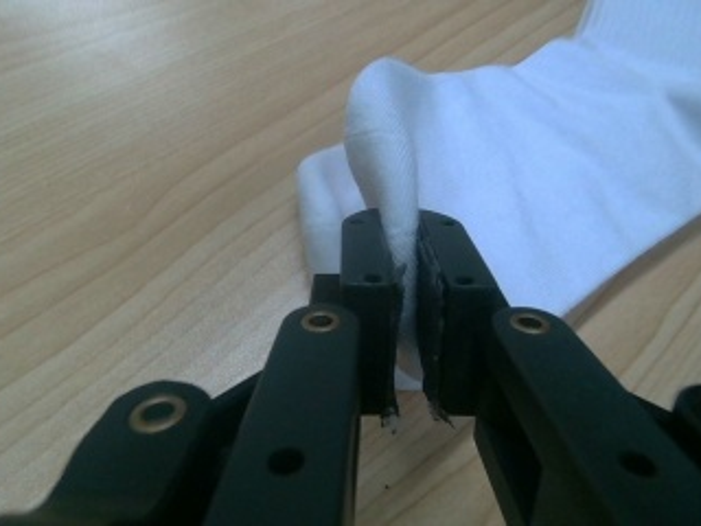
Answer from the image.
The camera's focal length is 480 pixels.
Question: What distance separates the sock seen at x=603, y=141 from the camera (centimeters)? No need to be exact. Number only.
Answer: 17

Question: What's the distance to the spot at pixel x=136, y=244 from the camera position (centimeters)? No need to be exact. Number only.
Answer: 15

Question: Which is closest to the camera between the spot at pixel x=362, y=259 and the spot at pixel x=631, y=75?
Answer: spot at pixel x=362, y=259

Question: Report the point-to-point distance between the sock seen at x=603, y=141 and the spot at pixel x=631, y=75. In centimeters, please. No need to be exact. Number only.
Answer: 4

